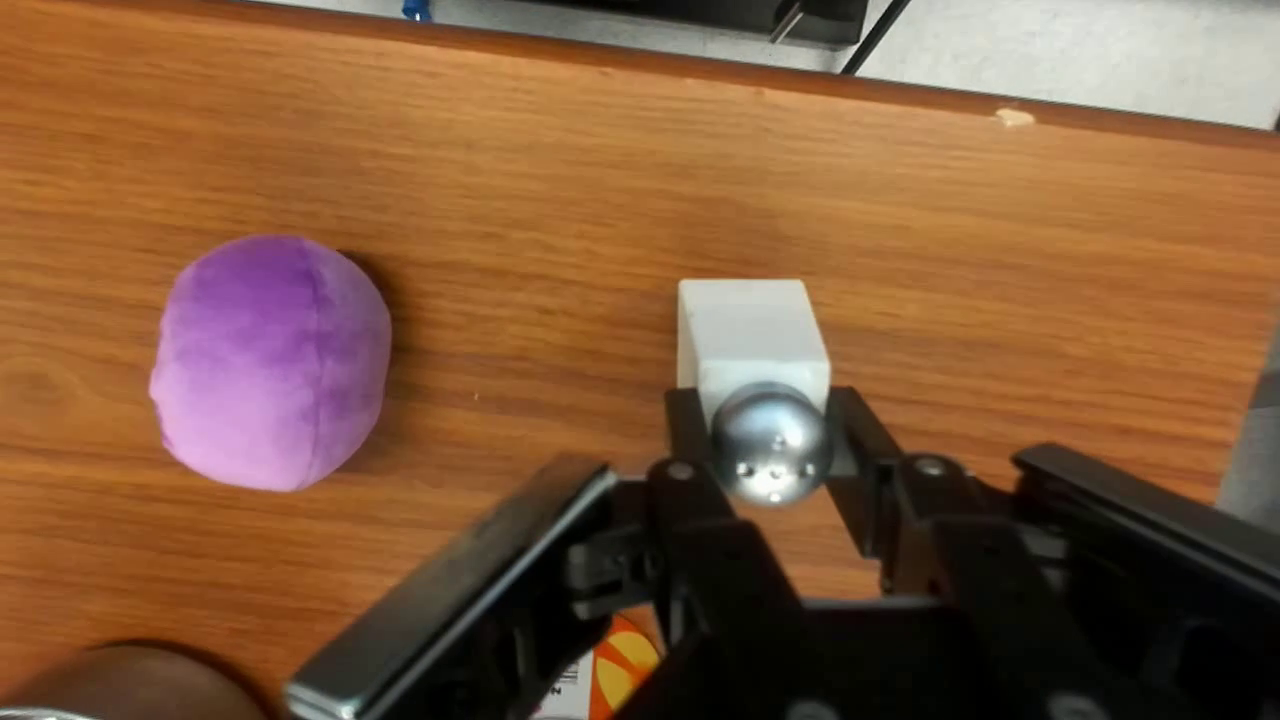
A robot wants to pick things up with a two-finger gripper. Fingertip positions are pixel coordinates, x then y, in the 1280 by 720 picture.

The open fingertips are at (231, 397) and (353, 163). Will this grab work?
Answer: No

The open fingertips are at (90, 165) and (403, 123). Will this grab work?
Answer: No

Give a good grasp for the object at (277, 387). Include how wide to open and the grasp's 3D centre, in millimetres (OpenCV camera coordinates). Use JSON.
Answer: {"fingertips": [[226, 209], [341, 491]], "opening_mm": 85, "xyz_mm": [-101, -2, 207]}

